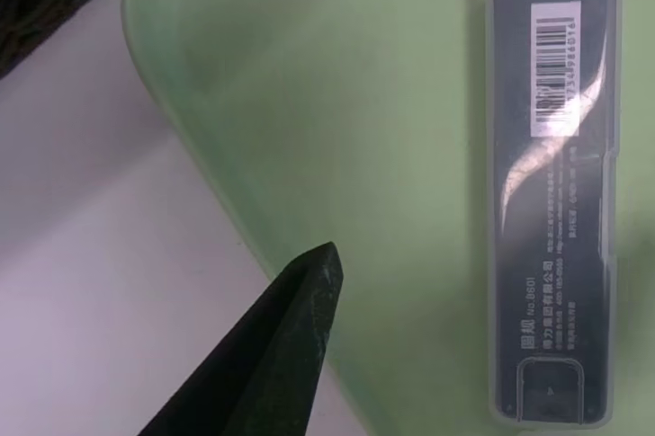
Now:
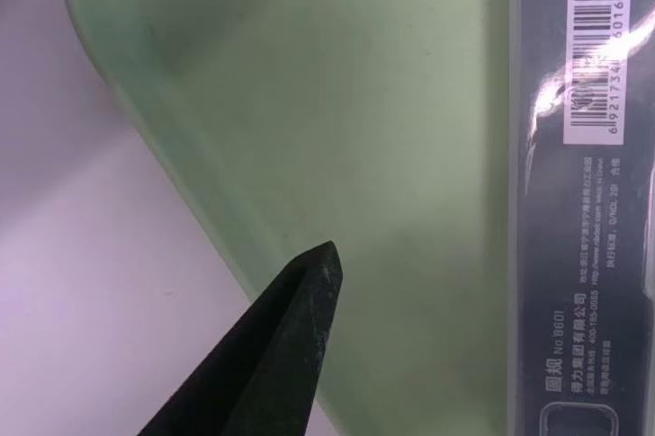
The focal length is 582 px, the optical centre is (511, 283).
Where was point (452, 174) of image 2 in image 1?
[440, 169]
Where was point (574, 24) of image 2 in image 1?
[537, 41]
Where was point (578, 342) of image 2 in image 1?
[547, 304]
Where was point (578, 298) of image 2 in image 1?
[546, 265]
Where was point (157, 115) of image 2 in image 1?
[193, 124]
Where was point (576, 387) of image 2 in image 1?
[547, 344]
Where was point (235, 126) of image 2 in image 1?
[258, 132]
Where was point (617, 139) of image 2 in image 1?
[574, 131]
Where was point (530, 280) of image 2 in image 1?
[506, 251]
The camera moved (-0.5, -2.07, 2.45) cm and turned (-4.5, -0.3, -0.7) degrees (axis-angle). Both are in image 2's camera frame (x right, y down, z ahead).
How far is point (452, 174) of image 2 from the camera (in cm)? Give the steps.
Same point in image 1: (440, 169)
Lens distortion: small
With the camera's turn undone = (440, 169) rotated by (4.5, 0.3, 0.7) degrees = (443, 120)
Parallax in y = 120 - 174 = -54 px
Pixels from centre = 120 - 283 = -163 px
Depth = (focal length * move down - pixels from centre * move ahead) / parallax = (582 * (-2.07) - (-163) * 2.45) / (-54) = (-1204.74 - (-399.35)) / (-54) = -805.39 / (-54) = 14.9 cm
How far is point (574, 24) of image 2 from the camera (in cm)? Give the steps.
Same point in image 1: (537, 41)
Lens distortion: small
With the camera's turn undone = (537, 41) rotated by (4.5, 0.3, 0.7) degrees = (544, -14)
Parallax in y = -14 - 24 = -38 px
Pixels from centre = -14 - 283 = -297 px
Depth = (focal length * move down - pixels from centre * move ahead) / parallax = (582 * (-2.07) - (-297) * 2.45) / (-38) = (-1204.74 - (-727.65)) / (-38) = -477.09 / (-38) = 12.6 cm
